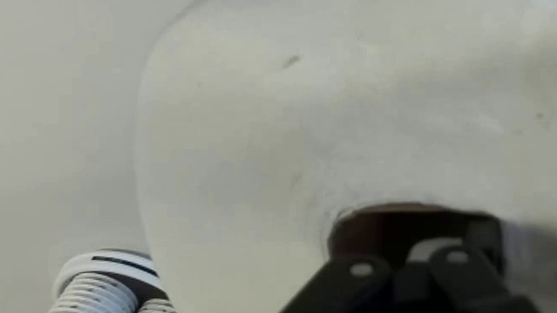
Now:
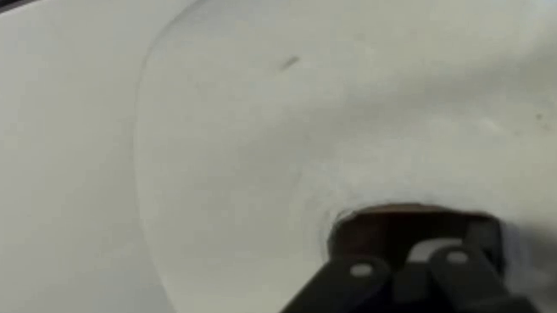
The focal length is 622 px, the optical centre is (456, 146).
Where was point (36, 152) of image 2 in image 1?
[147, 45]
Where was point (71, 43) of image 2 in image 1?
out of view
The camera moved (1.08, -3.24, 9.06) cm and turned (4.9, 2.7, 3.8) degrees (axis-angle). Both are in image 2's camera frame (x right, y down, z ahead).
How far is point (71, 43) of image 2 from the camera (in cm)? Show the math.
Match in image 1: out of view, so can't triangulate
Depth ~ 46.5 cm
